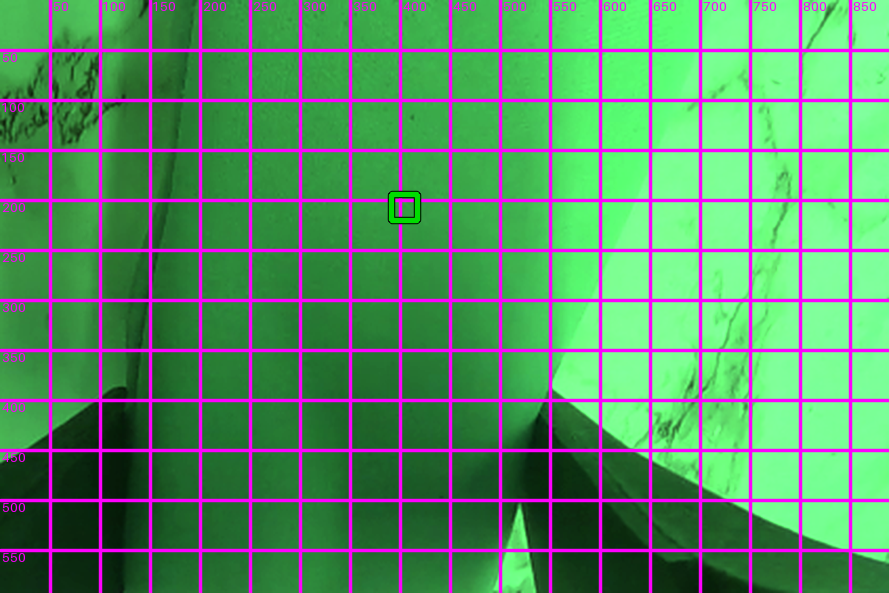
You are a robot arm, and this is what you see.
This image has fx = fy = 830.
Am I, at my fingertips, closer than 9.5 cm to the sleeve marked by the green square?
Yes.
